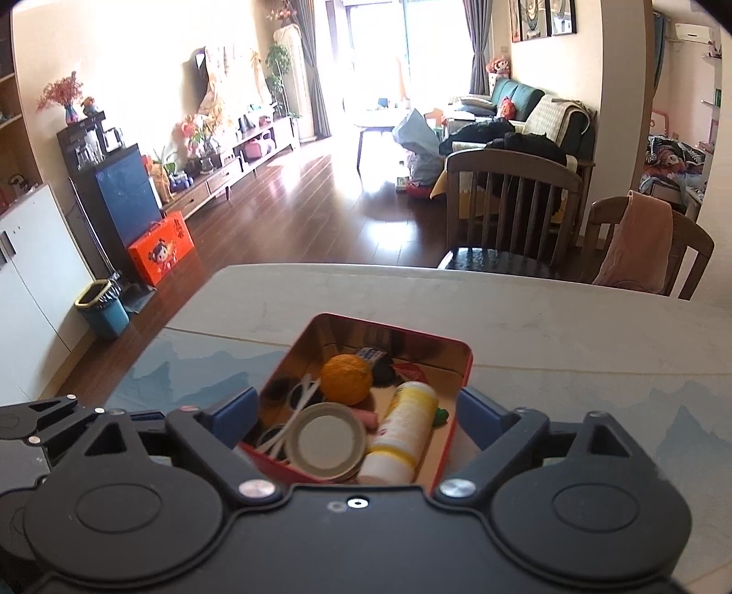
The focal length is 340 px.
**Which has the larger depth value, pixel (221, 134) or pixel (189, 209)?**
Pixel (221, 134).

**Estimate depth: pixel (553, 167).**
Approximately 86.0 cm.

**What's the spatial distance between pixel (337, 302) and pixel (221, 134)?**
Approximately 318.0 cm.

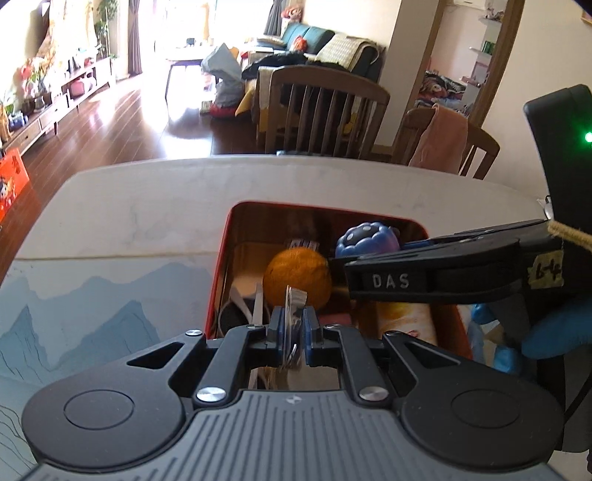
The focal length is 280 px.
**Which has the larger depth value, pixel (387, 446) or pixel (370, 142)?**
Pixel (370, 142).

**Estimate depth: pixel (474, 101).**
Approximately 224.3 cm.

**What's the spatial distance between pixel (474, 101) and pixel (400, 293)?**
Approximately 330.6 cm.

